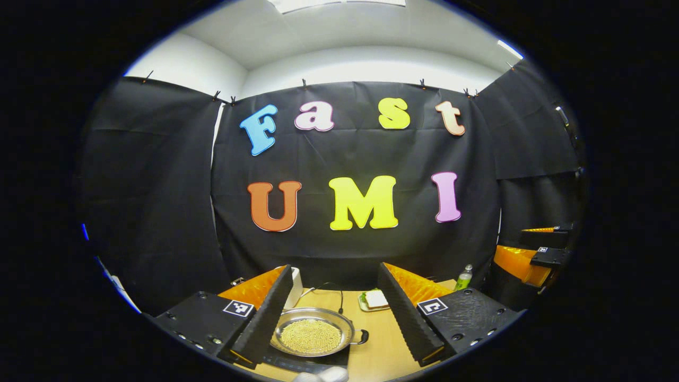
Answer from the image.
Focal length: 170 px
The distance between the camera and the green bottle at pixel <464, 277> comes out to 42.9 cm.
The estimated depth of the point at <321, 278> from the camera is 74.9 cm.
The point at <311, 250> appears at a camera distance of 77.1 cm.
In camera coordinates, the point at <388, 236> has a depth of 74.6 cm.
